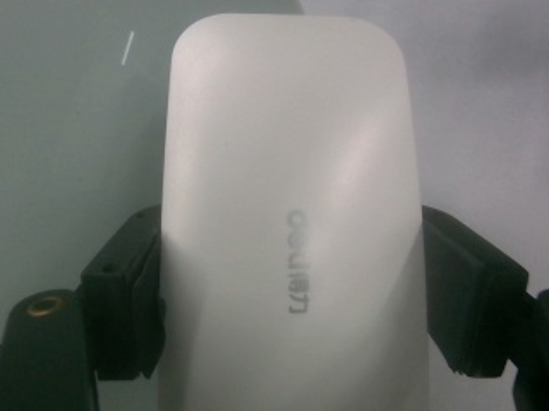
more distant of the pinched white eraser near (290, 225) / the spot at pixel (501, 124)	spot at pixel (501, 124)
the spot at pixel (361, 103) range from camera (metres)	0.087
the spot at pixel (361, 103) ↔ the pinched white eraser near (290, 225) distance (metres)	0.033
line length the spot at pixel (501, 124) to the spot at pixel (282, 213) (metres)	0.222
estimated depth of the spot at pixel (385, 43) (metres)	0.092
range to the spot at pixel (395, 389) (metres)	0.081
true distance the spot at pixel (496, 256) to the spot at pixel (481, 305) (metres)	0.010
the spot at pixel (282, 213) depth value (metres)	0.080
